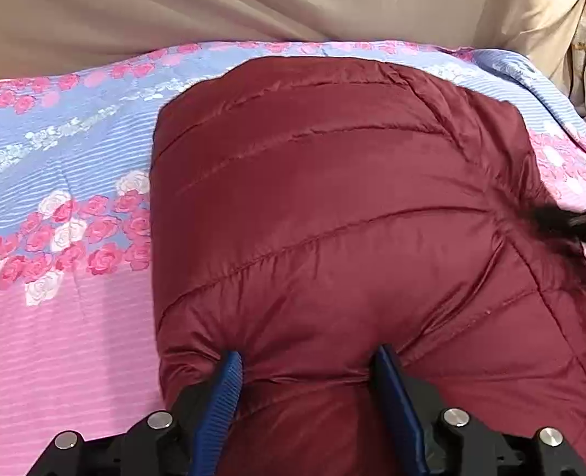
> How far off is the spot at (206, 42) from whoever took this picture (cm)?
~42.0 centimetres
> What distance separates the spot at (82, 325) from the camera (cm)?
~17.5 centimetres
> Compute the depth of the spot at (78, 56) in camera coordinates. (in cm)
~35.6 centimetres
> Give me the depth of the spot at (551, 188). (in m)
~0.325 metres
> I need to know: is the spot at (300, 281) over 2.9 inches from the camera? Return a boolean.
True
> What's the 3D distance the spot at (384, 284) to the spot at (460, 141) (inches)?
~4.7 inches
